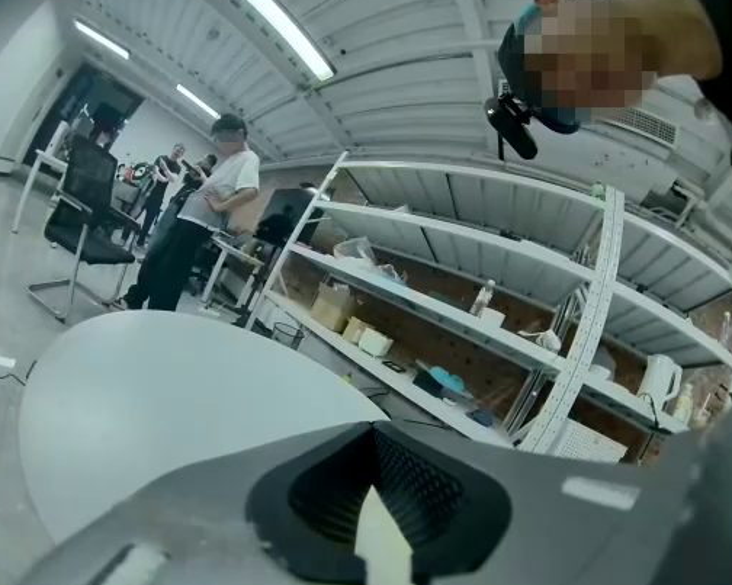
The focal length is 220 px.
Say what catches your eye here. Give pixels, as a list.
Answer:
- table (169, 399)

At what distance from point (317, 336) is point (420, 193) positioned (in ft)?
4.856

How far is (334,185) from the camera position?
258.8cm

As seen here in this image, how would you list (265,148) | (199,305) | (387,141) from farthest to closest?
(265,148)
(387,141)
(199,305)

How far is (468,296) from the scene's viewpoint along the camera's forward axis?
1.496m

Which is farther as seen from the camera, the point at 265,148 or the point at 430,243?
the point at 265,148

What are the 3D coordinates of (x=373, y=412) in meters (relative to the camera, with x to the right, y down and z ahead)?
(0.016, 0.236, 0.392)

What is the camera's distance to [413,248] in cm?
163.5

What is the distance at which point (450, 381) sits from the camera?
3.103 ft

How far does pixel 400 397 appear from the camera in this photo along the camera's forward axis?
1446mm

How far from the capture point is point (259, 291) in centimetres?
247.2

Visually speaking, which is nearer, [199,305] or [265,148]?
[199,305]

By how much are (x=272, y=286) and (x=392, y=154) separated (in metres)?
1.832

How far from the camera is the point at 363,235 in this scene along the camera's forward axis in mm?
1893

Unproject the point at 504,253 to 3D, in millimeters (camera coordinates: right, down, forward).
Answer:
(703, -207, 1010)

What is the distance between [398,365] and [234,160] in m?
1.656

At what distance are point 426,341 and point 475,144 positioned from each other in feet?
6.543

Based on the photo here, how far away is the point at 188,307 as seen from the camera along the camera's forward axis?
5.986 ft
